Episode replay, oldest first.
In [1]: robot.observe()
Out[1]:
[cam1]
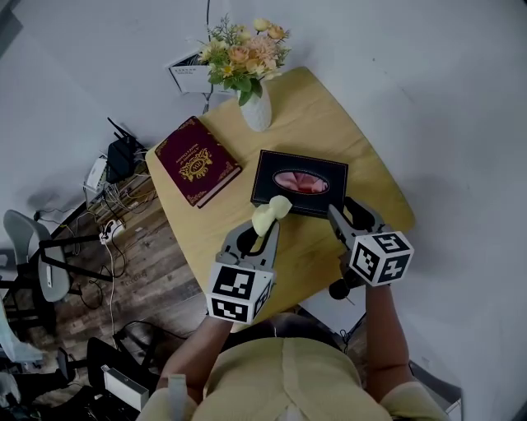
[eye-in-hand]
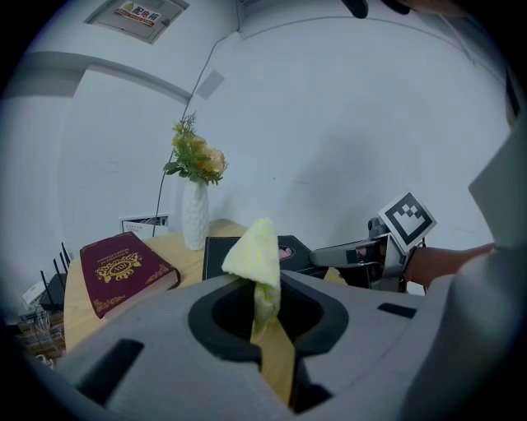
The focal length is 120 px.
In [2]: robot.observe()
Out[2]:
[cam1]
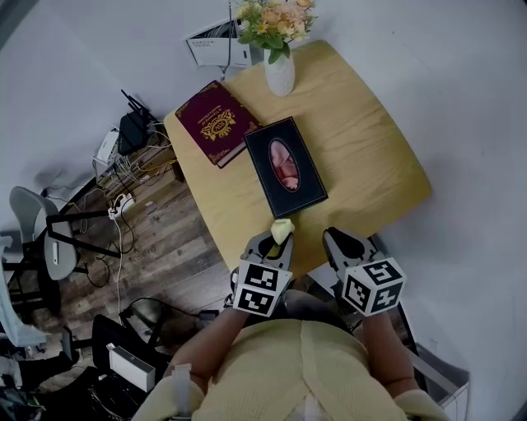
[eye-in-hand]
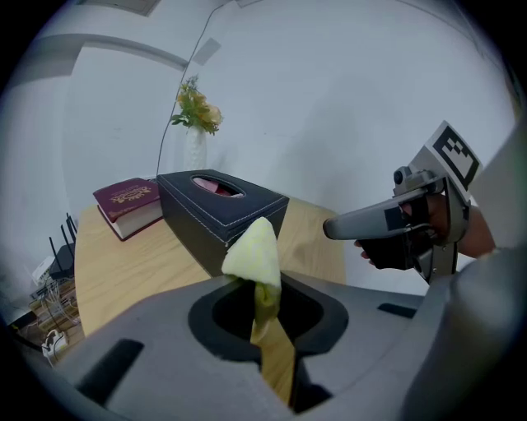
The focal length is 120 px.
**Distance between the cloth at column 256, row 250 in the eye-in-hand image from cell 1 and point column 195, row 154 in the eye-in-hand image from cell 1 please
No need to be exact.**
~11 inches.

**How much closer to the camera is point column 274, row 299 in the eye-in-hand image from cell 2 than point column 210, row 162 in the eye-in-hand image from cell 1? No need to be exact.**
8 inches.

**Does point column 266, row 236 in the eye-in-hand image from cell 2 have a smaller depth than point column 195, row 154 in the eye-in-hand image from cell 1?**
Yes.

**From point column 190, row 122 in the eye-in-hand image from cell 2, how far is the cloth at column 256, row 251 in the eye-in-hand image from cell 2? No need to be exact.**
~16 inches.

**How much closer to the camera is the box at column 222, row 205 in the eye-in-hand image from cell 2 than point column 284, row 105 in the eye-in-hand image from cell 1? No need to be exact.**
12 inches.

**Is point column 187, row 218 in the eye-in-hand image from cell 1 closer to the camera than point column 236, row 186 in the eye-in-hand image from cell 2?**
No.

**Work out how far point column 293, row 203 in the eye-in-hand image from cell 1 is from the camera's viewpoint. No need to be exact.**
~18 inches.

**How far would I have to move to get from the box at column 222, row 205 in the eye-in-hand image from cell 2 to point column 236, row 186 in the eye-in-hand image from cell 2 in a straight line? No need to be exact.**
~3 inches.

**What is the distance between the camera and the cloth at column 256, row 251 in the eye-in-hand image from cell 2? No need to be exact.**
~3 inches.

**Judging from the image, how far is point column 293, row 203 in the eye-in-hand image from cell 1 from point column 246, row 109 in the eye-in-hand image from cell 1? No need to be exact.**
~21 inches.

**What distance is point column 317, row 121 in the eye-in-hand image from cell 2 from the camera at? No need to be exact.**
~15 inches.

